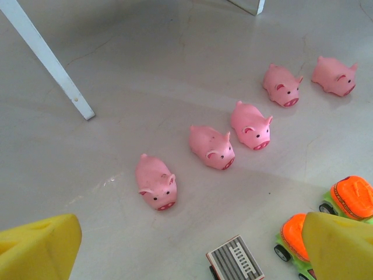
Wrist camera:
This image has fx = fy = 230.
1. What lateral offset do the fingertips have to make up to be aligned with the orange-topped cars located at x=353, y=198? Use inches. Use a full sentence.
Compared with the fingertips, the orange-topped cars located at x=353, y=198 sits off to the side by 4.7 inches right.
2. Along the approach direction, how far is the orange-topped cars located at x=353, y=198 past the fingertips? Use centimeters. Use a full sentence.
In the gripper's forward direction, the gap from the tips to the orange-topped cars located at x=353, y=198 measures 6.3 centimeters.
